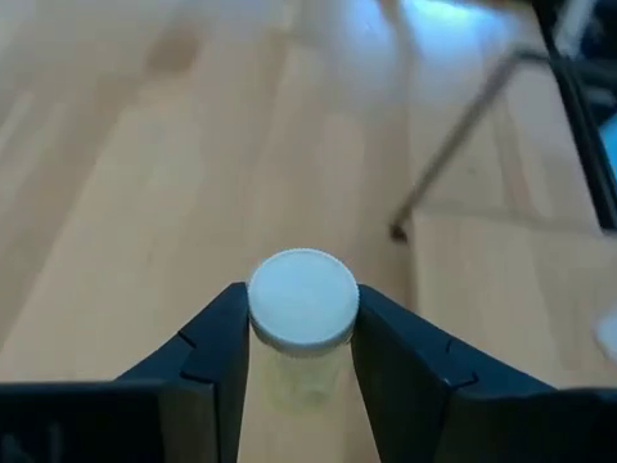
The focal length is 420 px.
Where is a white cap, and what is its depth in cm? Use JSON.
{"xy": [302, 282], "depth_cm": 10.0}
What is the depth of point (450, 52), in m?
0.511
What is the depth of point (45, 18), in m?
0.452
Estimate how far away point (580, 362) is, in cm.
27.1
